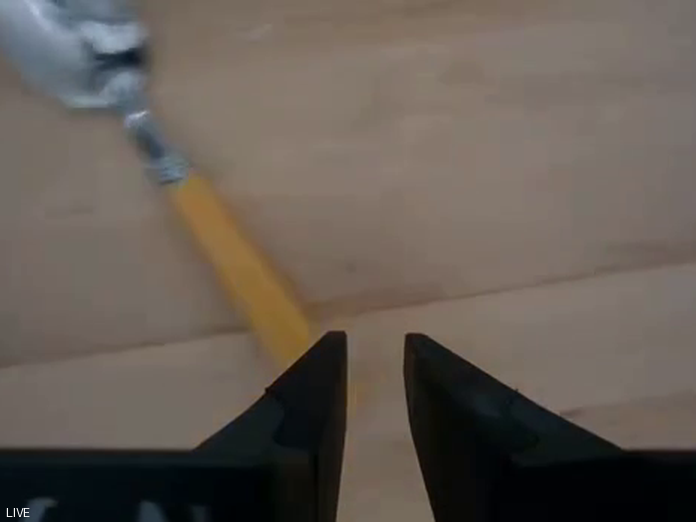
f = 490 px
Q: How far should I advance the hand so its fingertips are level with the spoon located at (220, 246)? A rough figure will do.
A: 0.06 metres.
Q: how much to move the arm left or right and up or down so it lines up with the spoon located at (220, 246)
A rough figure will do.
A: 0.05 metres left, 0.01 metres up.
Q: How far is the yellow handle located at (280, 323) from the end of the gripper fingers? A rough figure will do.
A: 0.07 metres.
